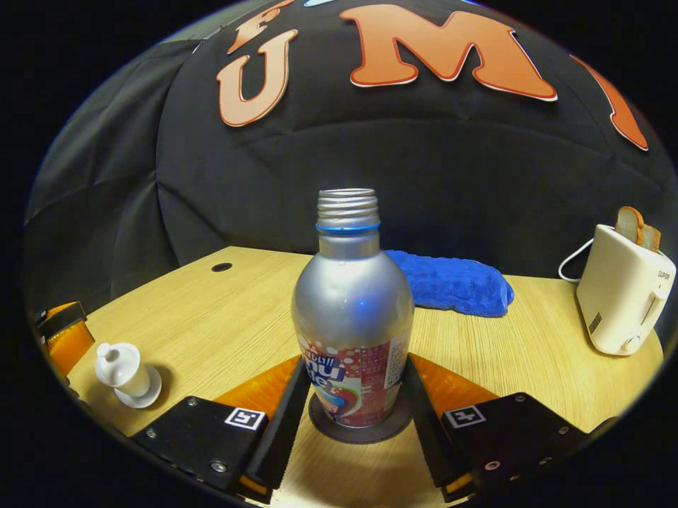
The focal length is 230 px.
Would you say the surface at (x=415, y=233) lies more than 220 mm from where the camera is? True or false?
True.
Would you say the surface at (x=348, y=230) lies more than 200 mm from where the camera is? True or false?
False.
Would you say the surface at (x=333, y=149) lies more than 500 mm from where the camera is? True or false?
False.
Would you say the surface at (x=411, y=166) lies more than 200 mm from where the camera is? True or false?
True.
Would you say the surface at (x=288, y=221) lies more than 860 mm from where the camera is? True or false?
False.
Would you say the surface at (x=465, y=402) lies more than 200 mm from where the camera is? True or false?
False.
